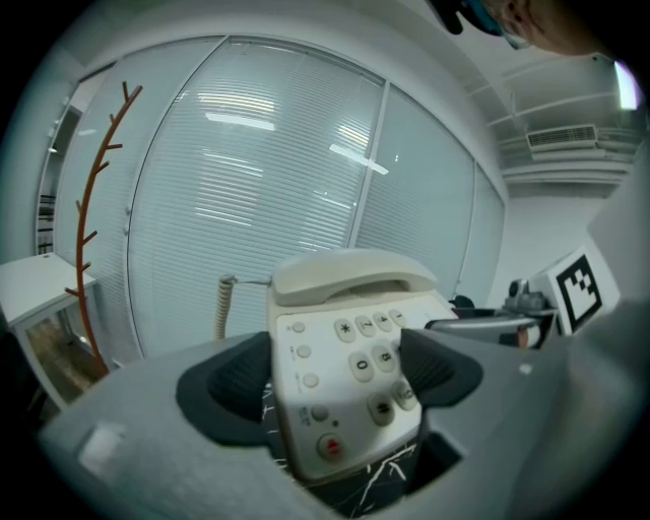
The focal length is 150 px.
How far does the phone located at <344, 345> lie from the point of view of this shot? 95 millimetres
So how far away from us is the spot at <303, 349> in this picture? 89 millimetres
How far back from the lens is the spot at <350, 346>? 95 millimetres
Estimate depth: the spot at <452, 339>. 56 millimetres
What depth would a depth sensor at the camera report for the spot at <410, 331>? 77 millimetres
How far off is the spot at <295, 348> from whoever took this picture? 88 millimetres
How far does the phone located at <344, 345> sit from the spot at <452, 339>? 65 millimetres
